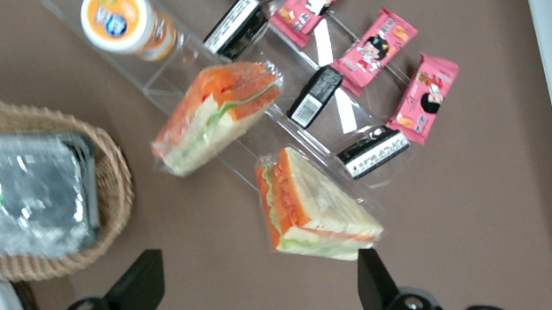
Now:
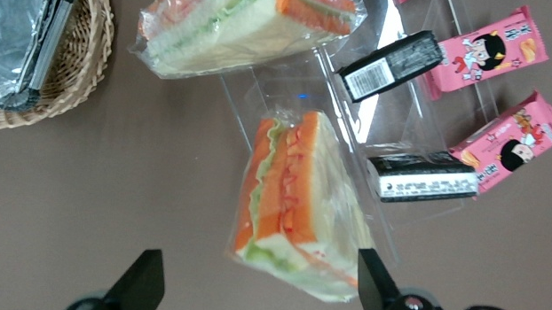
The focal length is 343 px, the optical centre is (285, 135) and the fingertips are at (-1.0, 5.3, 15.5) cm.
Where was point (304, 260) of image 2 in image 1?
[314, 234]
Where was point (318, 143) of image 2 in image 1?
[292, 168]
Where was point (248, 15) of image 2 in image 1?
[220, 128]
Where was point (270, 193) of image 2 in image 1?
[279, 209]
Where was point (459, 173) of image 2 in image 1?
[391, 137]
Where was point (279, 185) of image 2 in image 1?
[282, 202]
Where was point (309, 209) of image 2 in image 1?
[301, 206]
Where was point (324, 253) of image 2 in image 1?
[322, 225]
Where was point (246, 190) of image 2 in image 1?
[266, 214]
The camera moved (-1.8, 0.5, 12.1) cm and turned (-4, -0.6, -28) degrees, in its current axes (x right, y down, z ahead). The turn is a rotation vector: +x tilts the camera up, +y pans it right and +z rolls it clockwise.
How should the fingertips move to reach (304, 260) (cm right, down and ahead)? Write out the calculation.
In image 1: (314, 234)
Lens distortion: small
With the camera's turn undone = (314, 234) rotated by (4, 0.6, 28) degrees = (274, 212)
Parallax in y = 212 - 260 = -48 px
Pixels from centre = 212 - 135 = 77 px
Depth = (focal length × move down - pixels from centre × move ahead) / parallax = (343 × 0.5 - 77 × 12.1) / (-48) = (171.5 - 931.7) / (-48) = -760.2 / (-48) = 15.8 cm
Right of the camera = (x - centre x) × depth / focal length = (304 - 285) × 15.8 / 343 = 0.9 cm
Down from the camera = (y - centre y) × depth / focal length = (260 - 135) × 15.8 / 343 = 5.8 cm
Offset = (right, down, depth) - fingertips = (0.9, 5.8, 15.8) - (-1.0, 5.3, 15.5) = (1.9, 0.5, 0.3) cm
Between the fingers? yes
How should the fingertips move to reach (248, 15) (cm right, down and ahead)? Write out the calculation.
In image 1: (220, 128)
Lens distortion: small
With the camera's turn undone = (220, 128) rotated by (4, 0.6, 28) degrees = (240, 76)
Parallax in y = 76 - 15 = 61 px
Pixels from centre = 76 - 135 = -59 px
Depth = (focal length × move down - pixels from centre × move ahead) / parallax = (343 × 0.5 - (-59) × 12.1) / 61 = (171.5 - (-713.9)) / 61 = 885.4 / 61 = 14.5 cm
Right of the camera = (x - centre x) × depth / focal length = (248 - 285) × 14.5 / 343 = -1.6 cm
Down from the camera = (y - centre y) × depth / focal length = (15 - 135) × 14.5 / 343 = -5.1 cm
Offset = (right, down, depth) - fingertips = (-1.6, -5.1, 14.5) - (-1.0, 5.3, 15.5) = (-0.6, -10.4, -1.0) cm
Between the fingers? no
